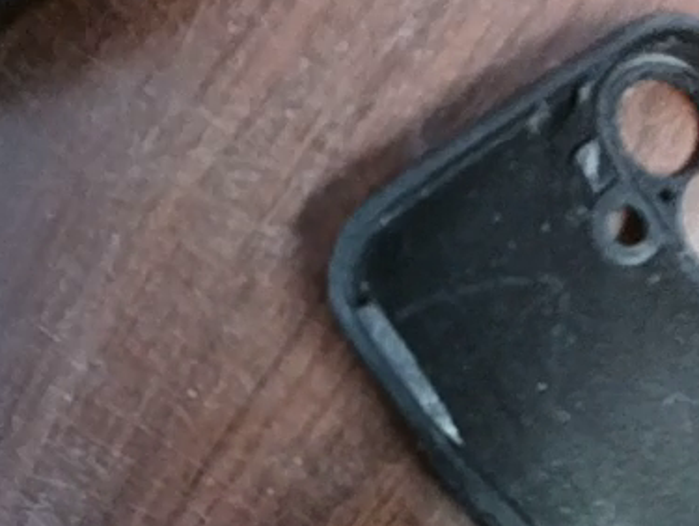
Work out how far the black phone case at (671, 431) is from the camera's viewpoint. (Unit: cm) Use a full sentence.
The range from the camera to the black phone case at (671, 431) is 8.9 cm.
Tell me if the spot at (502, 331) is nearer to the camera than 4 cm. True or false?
false
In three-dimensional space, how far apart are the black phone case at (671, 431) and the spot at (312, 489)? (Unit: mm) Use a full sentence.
The black phone case at (671, 431) and the spot at (312, 489) are 58 mm apart.
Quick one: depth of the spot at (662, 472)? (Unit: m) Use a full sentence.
From the viewpoint of this photo, the spot at (662, 472) is 0.089 m away.
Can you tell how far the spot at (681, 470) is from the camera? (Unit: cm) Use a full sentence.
The z-distance from the camera to the spot at (681, 470) is 8.9 cm.
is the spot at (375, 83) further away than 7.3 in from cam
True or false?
false
